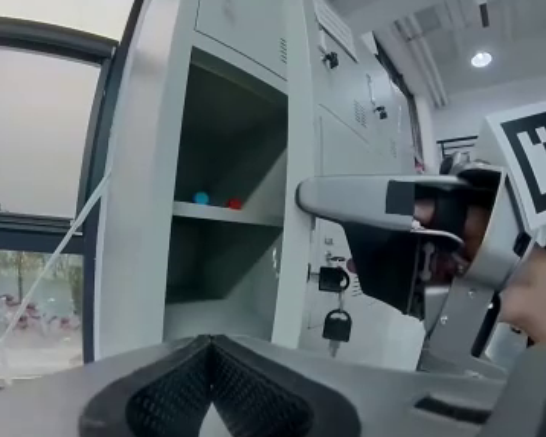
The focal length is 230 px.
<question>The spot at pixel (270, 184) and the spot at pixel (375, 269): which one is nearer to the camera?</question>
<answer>spot at pixel (375, 269)</answer>
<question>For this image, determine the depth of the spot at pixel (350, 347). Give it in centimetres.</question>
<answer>57</answer>
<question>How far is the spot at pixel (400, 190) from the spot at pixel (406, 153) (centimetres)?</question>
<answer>109</answer>
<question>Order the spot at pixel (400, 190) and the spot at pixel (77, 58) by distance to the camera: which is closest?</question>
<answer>spot at pixel (400, 190)</answer>
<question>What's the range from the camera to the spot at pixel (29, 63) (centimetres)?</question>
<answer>52</answer>
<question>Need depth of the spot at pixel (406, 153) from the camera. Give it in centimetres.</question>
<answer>104</answer>
